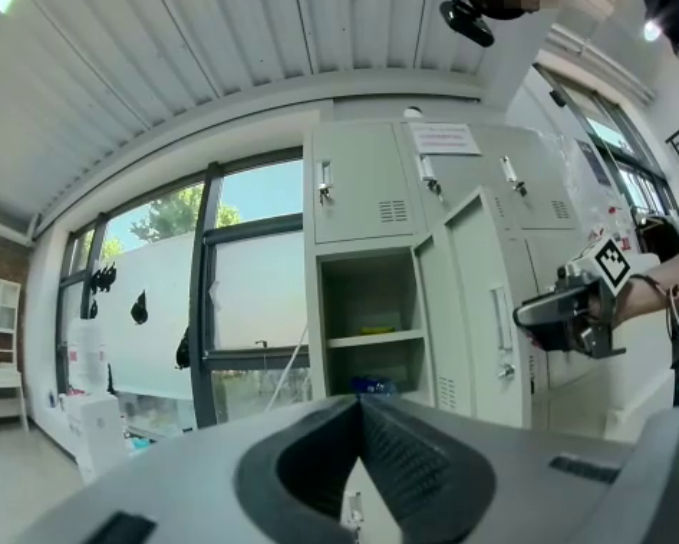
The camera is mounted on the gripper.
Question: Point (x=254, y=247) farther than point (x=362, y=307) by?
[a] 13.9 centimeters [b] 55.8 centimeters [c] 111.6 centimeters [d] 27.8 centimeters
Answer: [b] 55.8 centimeters

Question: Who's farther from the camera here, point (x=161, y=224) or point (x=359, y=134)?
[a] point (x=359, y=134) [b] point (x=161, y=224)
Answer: [b] point (x=161, y=224)

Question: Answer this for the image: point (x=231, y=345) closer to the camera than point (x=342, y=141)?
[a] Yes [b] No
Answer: [b] No

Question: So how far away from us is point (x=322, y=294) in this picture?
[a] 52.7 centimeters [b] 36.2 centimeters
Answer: [a] 52.7 centimeters

